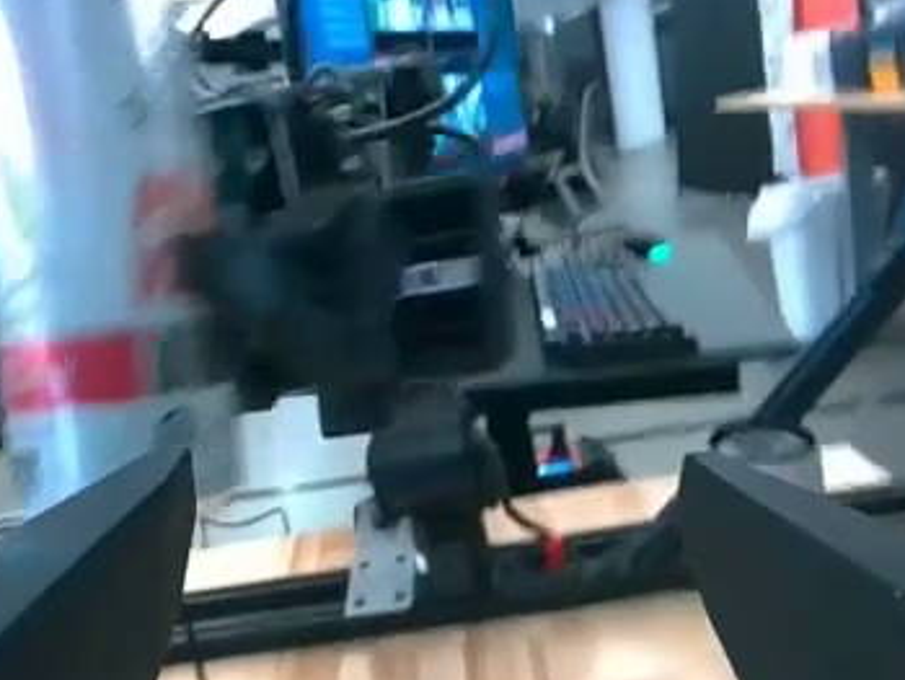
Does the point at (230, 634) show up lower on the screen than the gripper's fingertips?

Yes.

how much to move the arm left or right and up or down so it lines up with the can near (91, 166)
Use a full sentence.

In the plane perpendicular to the gripper's axis, the tool must move to align with the can near (91, 166) by 2.9 inches left and 1.1 inches up.

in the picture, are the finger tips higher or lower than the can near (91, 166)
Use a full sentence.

The finger tips are lower in the picture.

